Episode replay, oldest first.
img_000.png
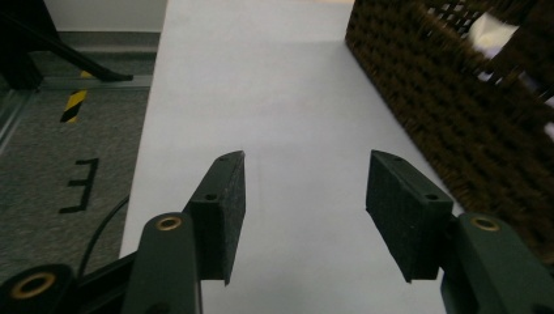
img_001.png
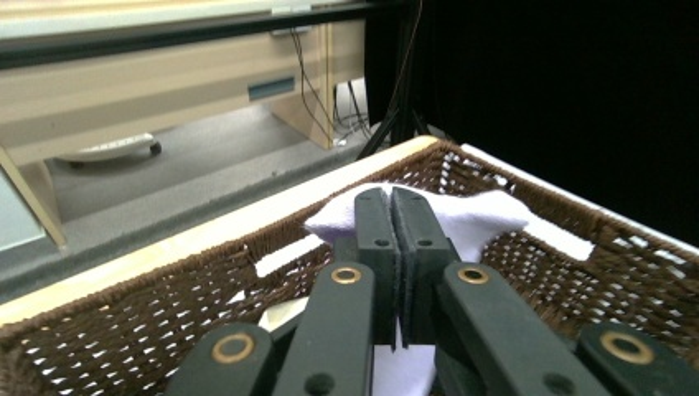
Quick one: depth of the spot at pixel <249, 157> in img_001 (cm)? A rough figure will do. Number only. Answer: 180
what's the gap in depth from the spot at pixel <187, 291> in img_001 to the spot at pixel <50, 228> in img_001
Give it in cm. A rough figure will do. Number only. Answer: 98
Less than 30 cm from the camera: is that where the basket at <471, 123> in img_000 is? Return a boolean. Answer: True
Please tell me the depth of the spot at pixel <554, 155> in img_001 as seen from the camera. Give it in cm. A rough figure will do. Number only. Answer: 126
